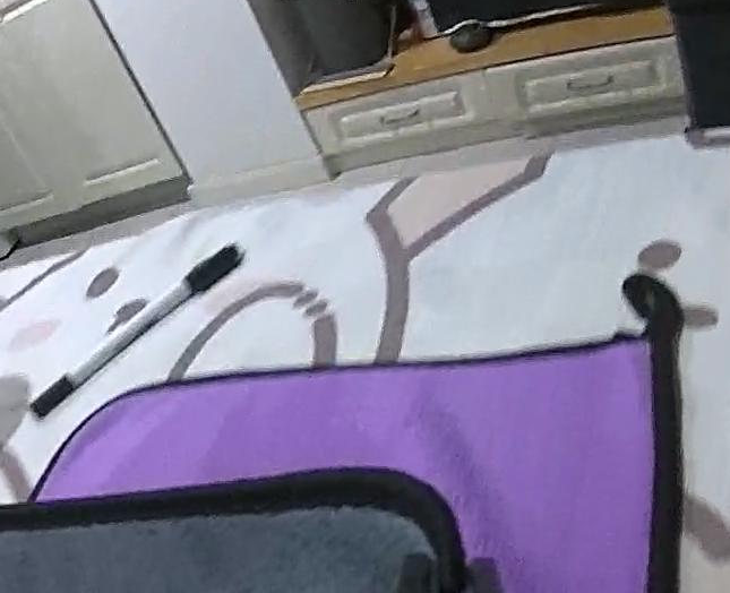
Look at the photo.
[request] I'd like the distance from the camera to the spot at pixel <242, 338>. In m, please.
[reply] 0.412 m
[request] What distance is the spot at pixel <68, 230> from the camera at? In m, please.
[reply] 2.743 m
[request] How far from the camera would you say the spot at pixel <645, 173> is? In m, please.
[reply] 0.392 m
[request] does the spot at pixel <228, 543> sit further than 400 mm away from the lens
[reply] no
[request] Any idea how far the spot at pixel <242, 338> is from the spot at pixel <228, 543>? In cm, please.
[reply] 23.4 cm
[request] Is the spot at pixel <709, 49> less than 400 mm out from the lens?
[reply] no
